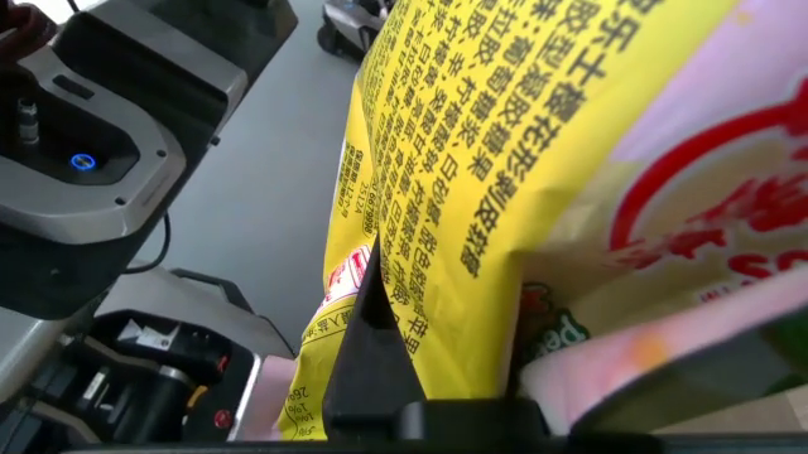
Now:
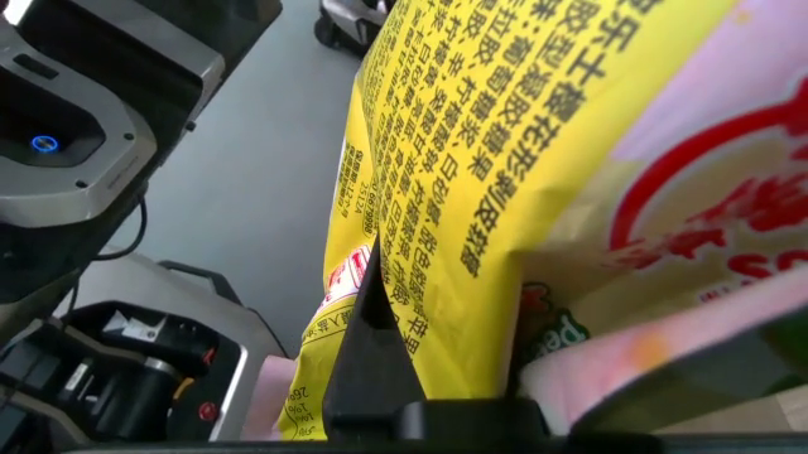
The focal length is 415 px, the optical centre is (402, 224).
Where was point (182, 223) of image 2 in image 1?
[192, 231]
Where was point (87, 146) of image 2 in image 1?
[123, 164]
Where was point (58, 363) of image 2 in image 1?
[75, 373]
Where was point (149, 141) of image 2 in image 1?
[179, 158]
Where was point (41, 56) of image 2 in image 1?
[77, 76]
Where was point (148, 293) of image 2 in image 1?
[160, 301]
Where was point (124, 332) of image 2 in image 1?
[138, 340]
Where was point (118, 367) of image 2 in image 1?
[133, 376]
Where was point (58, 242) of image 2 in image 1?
[98, 258]
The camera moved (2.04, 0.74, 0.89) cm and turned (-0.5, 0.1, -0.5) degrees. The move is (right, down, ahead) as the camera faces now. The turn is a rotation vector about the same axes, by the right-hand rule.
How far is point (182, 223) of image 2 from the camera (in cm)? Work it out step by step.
In image 1: (192, 231)
Lens distortion: small
Corrected for the turn = (192, 231) rotated by (0.5, -0.1, 0.5) degrees = (191, 226)
Shift in x = 191 - 182 = 9 px, too small to triangulate
Estimated depth: about 116.9 cm
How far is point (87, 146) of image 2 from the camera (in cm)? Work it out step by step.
In image 1: (123, 164)
Lens distortion: small
Corrected for the turn = (123, 164) rotated by (0.5, -0.1, 0.5) degrees = (122, 158)
Shift in x = 122 - 87 = 35 px
Pixels from centre = 122 - 402 = -280 px
Depth = (focal length * move right - pixels from centre * move ahead) / shift = (415 * 2.04 - (-280) * 0.89) / 35 = (846.6 - (-249.2)) / 35 = 1095.8 / 35 = 31.3 cm
